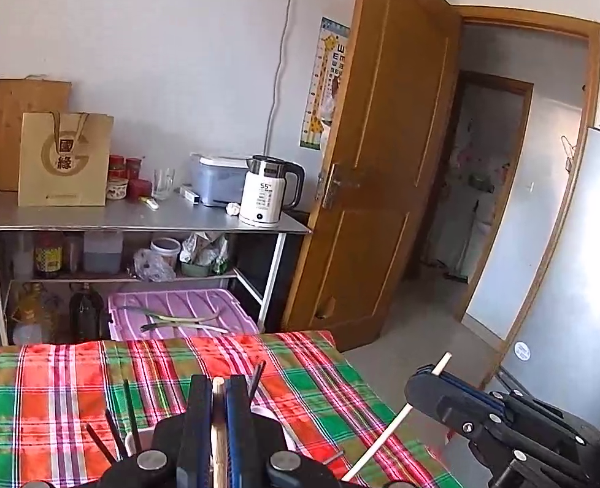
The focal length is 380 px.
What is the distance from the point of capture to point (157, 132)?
4.638 ft

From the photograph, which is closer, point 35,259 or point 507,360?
point 507,360

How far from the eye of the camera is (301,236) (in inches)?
59.28

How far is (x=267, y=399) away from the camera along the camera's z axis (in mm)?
550

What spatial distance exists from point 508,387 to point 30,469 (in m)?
1.182

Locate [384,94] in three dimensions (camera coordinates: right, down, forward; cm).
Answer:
(36.4, -60.6, 143.6)

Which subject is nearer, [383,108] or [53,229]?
[53,229]

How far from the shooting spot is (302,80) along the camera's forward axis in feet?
5.548

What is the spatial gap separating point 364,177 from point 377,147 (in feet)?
0.460

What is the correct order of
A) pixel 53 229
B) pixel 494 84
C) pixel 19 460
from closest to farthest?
pixel 19 460 < pixel 53 229 < pixel 494 84

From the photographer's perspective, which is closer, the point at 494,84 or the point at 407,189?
the point at 407,189

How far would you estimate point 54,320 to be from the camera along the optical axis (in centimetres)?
125.0

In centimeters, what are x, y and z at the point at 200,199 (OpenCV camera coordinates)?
(-38.8, -18.2, 145.8)

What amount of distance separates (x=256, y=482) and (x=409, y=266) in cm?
348.8

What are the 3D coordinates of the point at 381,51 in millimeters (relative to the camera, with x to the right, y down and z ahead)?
(356, -760, 1344)

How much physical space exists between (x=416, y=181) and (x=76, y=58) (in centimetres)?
160.6

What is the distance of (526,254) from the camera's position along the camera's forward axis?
246.2cm

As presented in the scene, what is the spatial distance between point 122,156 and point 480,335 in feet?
9.097

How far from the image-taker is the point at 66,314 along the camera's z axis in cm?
132.8

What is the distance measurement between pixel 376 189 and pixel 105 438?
1.457 m

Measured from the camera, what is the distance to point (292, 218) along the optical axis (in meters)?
1.475

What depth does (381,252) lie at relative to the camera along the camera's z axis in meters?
1.848

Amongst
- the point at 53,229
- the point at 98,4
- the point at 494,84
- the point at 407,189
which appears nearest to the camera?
the point at 53,229
